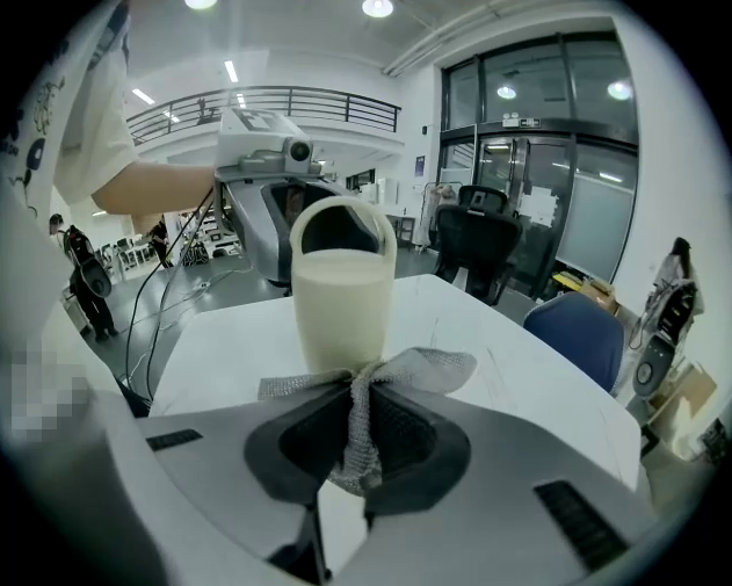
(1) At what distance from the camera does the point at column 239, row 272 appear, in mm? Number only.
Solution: 2435
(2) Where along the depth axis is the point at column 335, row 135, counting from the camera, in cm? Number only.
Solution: 293
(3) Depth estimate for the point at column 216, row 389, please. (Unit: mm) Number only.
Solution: 175
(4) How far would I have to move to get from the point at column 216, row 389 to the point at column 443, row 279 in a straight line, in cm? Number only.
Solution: 131
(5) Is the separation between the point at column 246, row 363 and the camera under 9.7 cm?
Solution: nope
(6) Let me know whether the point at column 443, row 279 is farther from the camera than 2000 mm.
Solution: nope
